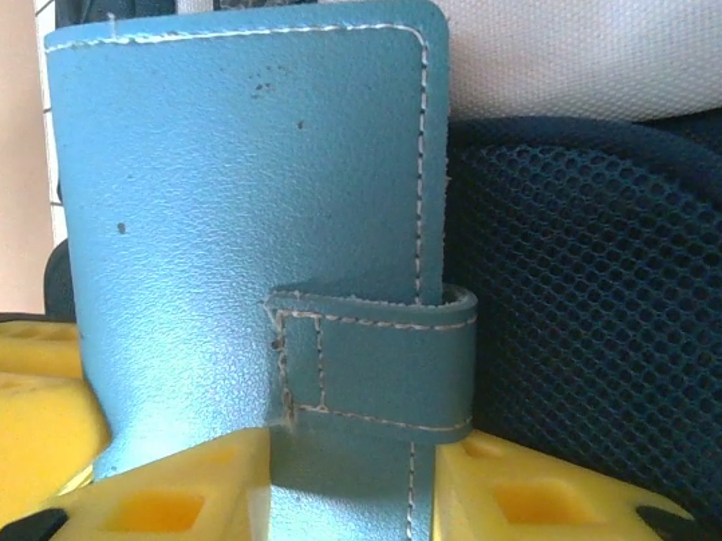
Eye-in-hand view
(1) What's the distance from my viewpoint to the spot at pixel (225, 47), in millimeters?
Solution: Somewhere near 73 mm.
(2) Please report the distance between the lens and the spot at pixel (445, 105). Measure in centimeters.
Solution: The spot at pixel (445, 105) sits about 6.6 cm away.
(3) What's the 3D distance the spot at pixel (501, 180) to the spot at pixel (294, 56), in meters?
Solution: 0.034 m or so.
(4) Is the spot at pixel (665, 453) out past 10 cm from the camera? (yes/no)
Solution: No.
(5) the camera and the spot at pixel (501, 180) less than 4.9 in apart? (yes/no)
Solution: Yes.
